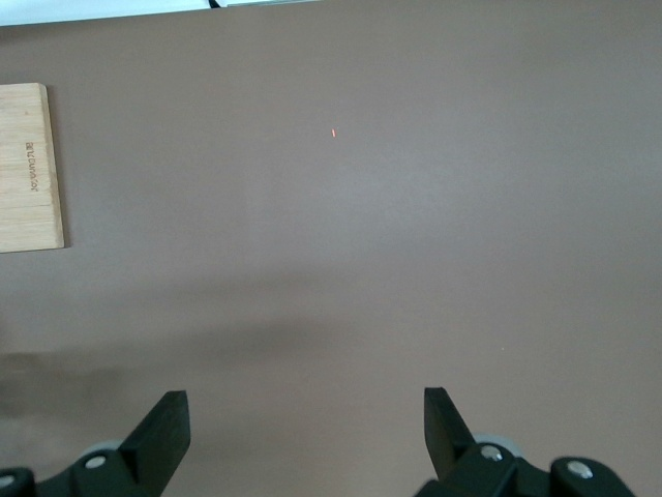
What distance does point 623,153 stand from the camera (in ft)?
1.931

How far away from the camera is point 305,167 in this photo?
58.8cm

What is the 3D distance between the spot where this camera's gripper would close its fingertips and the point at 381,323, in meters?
0.448

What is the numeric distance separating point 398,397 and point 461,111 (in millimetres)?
437

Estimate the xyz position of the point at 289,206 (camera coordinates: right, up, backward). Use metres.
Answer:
(-0.066, 0.064, -0.591)

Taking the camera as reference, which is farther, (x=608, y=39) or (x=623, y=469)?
(x=623, y=469)

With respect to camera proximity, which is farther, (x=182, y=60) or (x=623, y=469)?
(x=623, y=469)

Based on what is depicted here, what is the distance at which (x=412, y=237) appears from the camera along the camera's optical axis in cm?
59.5

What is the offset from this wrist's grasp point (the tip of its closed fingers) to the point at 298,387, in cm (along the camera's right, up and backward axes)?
(-4.3, -14.9, -44.3)

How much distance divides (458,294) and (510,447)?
0.254 meters

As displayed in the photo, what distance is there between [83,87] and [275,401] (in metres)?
0.545

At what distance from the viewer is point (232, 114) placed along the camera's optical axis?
0.584 metres

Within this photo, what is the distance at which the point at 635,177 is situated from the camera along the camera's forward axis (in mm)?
591

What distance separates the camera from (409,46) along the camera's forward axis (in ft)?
1.899

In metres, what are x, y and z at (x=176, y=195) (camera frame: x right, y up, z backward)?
(-0.232, 0.081, -0.589)

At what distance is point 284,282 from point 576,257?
0.439m

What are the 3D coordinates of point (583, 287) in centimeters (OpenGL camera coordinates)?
(37.8, -5.6, -60.0)

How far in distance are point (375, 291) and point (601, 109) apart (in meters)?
0.428

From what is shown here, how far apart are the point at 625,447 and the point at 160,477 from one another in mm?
742

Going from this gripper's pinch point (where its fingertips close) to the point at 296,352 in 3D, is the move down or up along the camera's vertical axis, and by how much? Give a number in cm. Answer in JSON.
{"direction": "down", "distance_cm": 9.4}

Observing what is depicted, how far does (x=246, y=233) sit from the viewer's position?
593 millimetres

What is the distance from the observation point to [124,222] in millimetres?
591

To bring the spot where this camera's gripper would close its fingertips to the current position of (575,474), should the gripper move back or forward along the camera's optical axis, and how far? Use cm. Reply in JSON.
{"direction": "back", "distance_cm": 7.1}

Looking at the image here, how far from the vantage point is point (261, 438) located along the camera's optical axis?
0.611 meters
